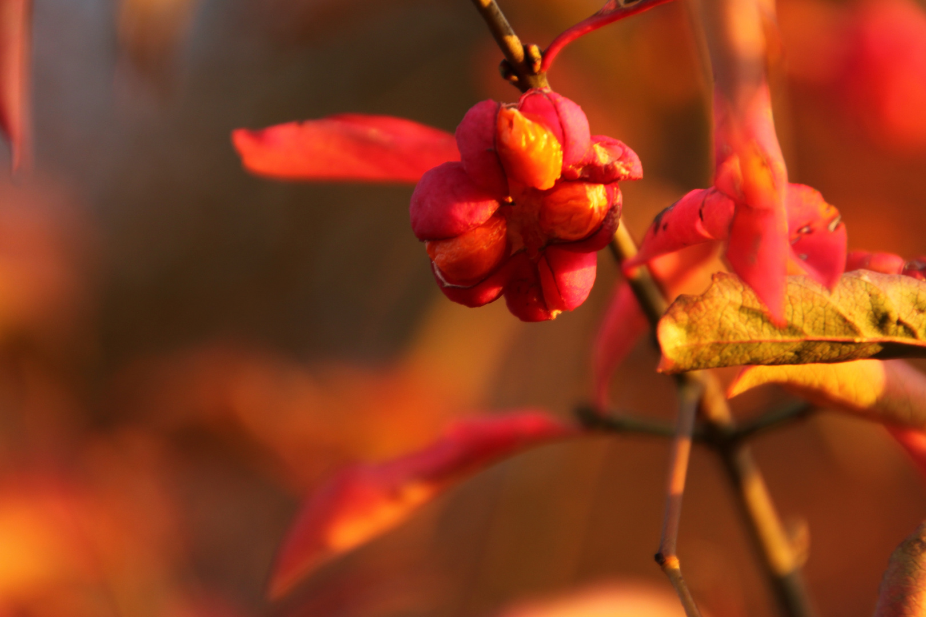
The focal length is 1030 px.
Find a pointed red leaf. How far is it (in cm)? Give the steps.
Location: (400, 489)
Endpoints: (275, 564), (547, 415)
Span in pixels = √((547 - 275)² + (564 - 415)²) = 310 px
Real span ≈ 2.4 cm
Depth = focal length · real span / span in pixels = 1030 · 2.4 / 310 = 8.0 cm
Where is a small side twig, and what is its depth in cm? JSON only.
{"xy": [621, 423], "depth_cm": 8.0}
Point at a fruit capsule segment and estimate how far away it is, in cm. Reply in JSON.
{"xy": [528, 150], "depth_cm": 5.4}
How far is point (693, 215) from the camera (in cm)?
5.5
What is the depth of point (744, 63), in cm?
4.9
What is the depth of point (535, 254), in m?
0.057
